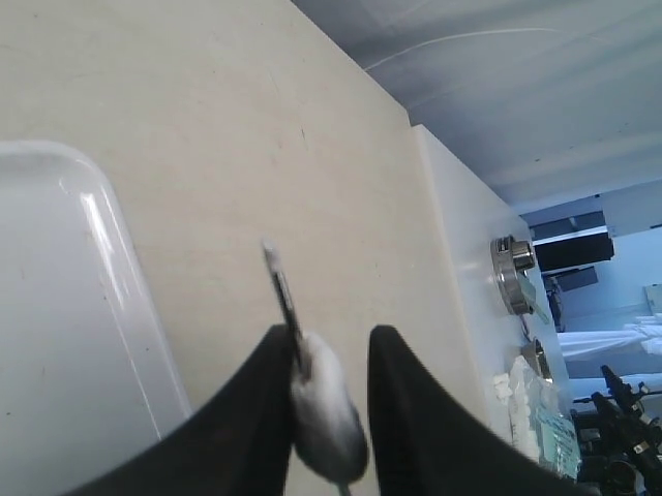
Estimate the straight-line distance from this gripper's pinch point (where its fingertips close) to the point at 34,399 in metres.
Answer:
0.166

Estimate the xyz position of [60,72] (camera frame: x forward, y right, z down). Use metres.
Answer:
(0.278, -0.146, -0.082)

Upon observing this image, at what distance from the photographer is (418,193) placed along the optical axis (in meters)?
0.898

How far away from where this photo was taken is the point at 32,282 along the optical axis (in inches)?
9.10

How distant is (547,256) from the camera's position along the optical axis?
16.832 ft

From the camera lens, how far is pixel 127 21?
1.111 ft

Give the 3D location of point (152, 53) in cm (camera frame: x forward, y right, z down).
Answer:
(35.4, -12.2, -11.8)

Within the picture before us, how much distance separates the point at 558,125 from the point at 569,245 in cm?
406.9

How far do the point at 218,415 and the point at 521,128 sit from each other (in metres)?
1.430

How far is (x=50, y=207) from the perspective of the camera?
0.249 meters

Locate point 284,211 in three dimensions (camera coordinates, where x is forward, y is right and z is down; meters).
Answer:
(0.455, -0.040, -0.012)

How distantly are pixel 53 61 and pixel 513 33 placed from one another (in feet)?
2.876

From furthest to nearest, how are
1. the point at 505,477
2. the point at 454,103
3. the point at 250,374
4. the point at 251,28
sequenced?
the point at 454,103
the point at 251,28
the point at 250,374
the point at 505,477

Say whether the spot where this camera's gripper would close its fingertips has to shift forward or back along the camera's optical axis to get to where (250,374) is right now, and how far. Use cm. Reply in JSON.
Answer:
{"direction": "back", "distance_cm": 2.8}

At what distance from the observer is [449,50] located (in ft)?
3.174

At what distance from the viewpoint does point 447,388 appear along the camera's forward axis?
2.377 ft

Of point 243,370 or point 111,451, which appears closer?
point 243,370

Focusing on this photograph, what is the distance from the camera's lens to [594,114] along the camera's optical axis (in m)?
1.371

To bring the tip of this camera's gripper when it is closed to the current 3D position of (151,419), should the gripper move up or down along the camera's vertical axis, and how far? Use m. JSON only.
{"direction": "down", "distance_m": 0.069}

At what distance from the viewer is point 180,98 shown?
36.7 cm

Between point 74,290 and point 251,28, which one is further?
point 251,28

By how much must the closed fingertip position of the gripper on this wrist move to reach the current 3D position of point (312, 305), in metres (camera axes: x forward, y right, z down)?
(0.333, -0.017, 0.040)

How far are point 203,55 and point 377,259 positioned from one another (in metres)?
0.320

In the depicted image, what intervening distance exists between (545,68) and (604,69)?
160mm

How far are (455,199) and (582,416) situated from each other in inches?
45.62

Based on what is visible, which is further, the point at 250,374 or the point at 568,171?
the point at 568,171

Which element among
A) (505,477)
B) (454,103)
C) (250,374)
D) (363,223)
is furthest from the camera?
(454,103)
